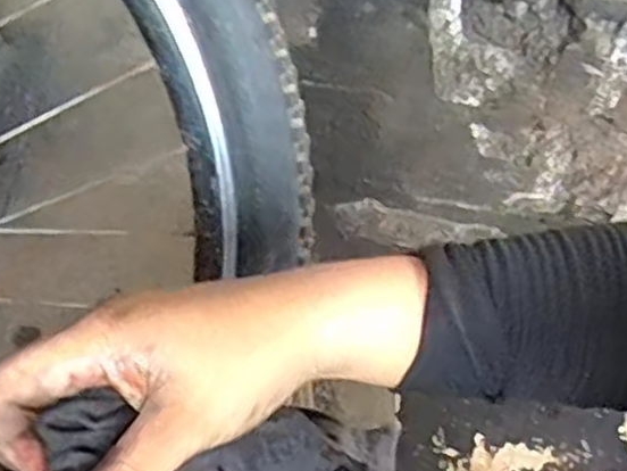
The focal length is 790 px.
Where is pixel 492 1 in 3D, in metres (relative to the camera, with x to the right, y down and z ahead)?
(0.218, -0.282, 0.938)

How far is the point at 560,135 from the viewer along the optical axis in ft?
3.444

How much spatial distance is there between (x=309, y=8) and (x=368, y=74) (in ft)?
0.390

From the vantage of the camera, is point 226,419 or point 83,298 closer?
point 226,419

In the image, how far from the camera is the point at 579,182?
1116mm

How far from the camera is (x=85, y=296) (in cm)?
70.0

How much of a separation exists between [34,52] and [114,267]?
26.5cm

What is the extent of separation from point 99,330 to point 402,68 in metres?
0.814

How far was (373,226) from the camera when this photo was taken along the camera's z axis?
1.333 meters

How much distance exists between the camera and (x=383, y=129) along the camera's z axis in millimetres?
1143

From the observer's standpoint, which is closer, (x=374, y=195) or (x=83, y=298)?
(x=83, y=298)

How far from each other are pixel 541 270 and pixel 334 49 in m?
0.763

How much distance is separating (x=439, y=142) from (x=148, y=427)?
0.897 m

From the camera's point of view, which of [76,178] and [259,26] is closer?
[259,26]

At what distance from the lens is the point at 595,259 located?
337mm

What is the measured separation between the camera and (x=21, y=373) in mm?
286

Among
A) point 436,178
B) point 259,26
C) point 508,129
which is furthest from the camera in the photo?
point 436,178

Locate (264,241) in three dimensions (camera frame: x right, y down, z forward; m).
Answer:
(-0.027, 0.004, 0.472)

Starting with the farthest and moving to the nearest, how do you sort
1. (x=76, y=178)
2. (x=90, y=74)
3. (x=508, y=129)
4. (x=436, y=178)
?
(x=436, y=178), (x=508, y=129), (x=90, y=74), (x=76, y=178)

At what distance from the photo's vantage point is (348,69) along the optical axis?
42.07 inches

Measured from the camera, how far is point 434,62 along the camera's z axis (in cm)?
101.7

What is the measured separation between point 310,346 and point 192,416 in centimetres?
5.0

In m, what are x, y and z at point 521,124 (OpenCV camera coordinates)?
(0.286, -0.151, 1.055)
